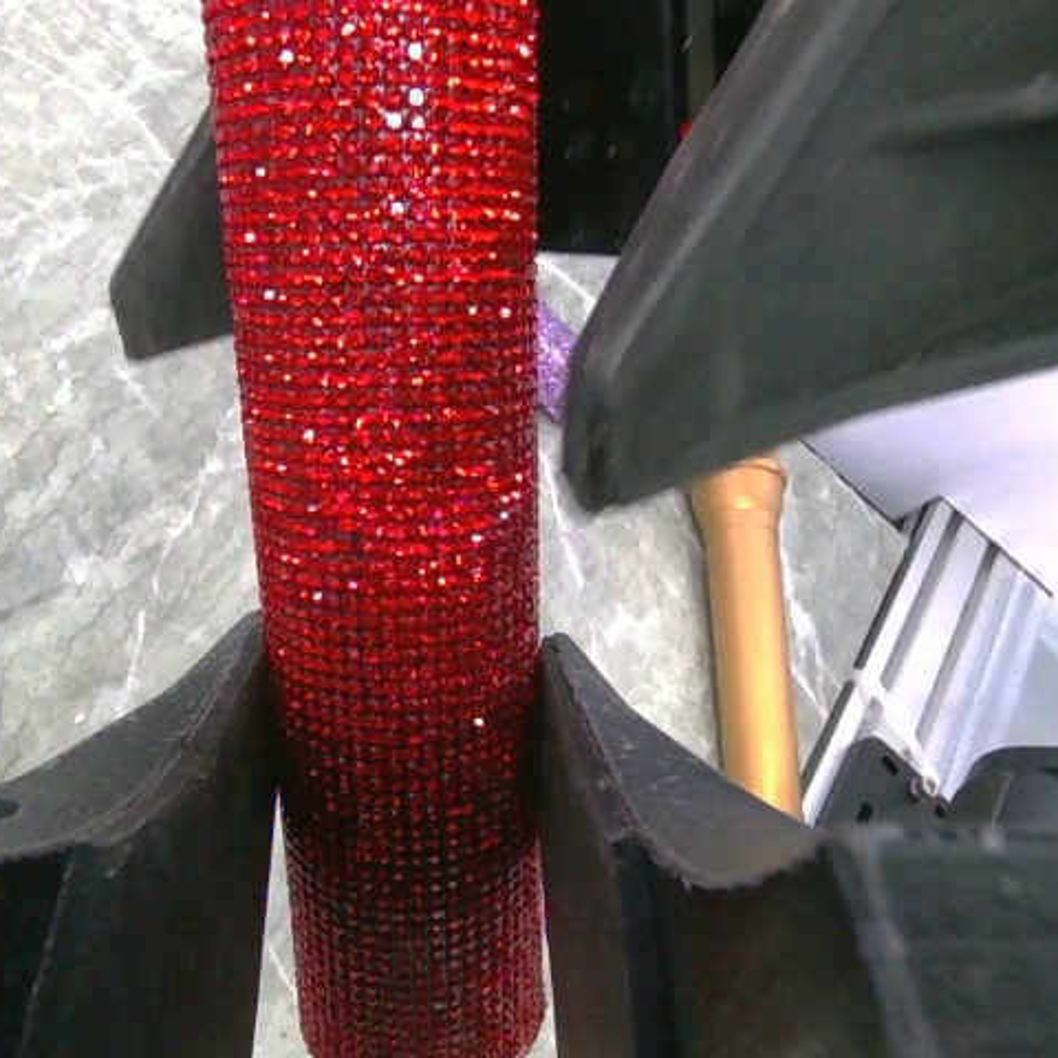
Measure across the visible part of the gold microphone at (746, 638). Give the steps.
Real span ≈ 3.4 cm
Edges: (713, 640), (788, 636)
Apparent span = √((788 - 713)² + (640 - 636)²) = 75 px
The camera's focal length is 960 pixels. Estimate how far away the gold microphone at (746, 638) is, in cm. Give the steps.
Distance from the camera = focal length · real span / apparent span = 960 · 3.4 / 75 = 43.5 cm
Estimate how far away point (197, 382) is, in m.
0.418
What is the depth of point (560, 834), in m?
0.107
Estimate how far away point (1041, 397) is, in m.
0.517
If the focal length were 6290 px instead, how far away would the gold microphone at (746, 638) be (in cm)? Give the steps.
Distance from the camera = focal length · real span / apparent span = 6290 · 3.4 / 75 = 285.1 cm
